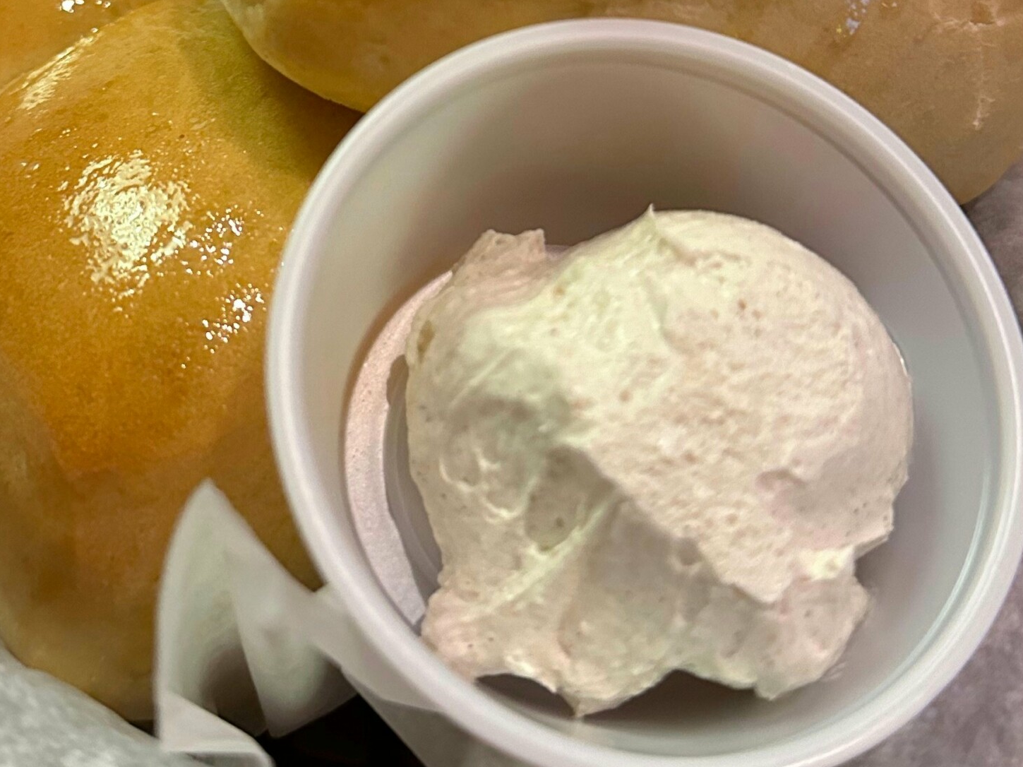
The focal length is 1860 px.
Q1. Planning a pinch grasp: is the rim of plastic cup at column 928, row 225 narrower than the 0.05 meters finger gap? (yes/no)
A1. No

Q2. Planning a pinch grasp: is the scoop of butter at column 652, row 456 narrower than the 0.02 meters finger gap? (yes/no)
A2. No

